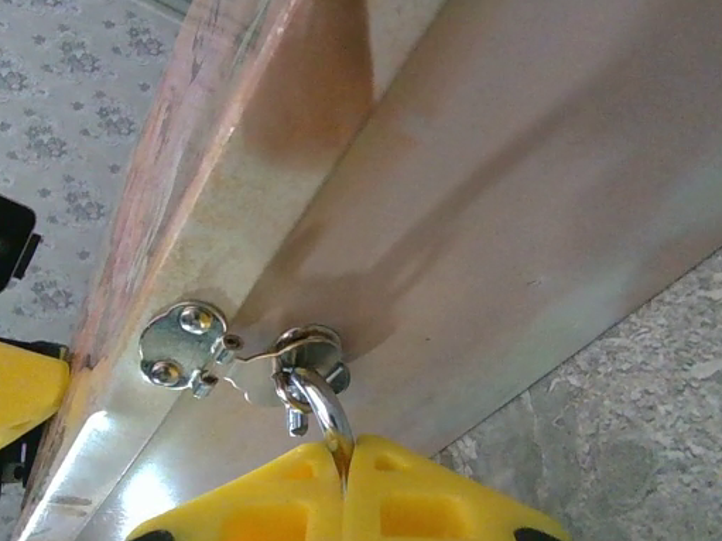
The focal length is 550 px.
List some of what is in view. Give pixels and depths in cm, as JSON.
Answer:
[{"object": "tiny padlock", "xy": [324, 415], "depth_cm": 8.8}]

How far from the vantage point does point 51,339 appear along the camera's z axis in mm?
652

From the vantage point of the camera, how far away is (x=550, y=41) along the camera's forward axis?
0.062 meters

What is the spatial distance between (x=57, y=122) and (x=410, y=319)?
0.704 metres

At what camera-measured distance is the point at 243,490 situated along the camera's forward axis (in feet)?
0.241

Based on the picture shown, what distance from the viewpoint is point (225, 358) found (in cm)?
8.9

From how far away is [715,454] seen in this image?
9.0cm

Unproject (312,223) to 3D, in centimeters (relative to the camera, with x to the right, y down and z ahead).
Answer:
(-0.7, -0.6, 7.4)

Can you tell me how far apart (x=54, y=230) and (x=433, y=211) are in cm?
69.4

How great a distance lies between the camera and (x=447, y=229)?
0.265ft

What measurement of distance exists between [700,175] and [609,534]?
0.210 feet

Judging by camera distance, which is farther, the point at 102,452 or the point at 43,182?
the point at 43,182

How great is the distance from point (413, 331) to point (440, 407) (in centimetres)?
3.2

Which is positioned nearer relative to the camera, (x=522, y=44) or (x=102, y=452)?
(x=522, y=44)

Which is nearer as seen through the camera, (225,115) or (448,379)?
(225,115)

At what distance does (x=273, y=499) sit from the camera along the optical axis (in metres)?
0.072

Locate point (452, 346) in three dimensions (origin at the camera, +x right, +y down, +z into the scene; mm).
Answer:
(17, 14, 104)

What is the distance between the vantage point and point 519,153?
73mm
